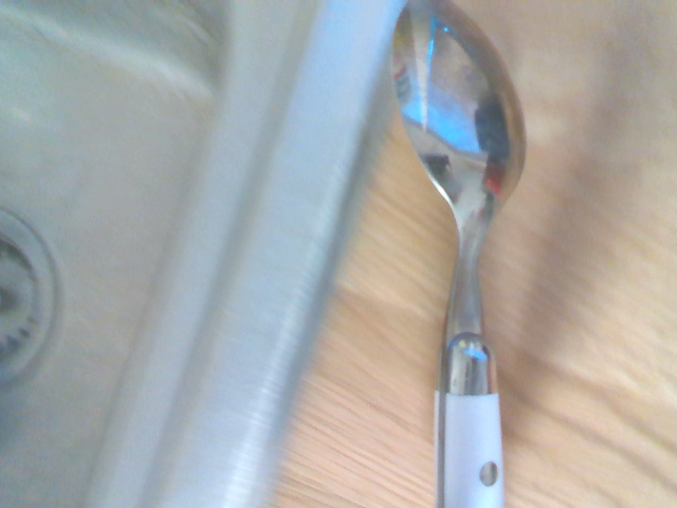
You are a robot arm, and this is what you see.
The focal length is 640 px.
Point to the wooden countertop, then give the depth in centimetres. (592, 319), 16.7 cm
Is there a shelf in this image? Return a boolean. false
What's the camera depth reading for the spot at (358, 290)? 17.2 cm
Where in the image can you see a round drain? (16, 297)
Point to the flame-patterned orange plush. not in this picture
Find the spoon. Give the pixel, then the depth in centimetres. (465, 266), 16.7 cm
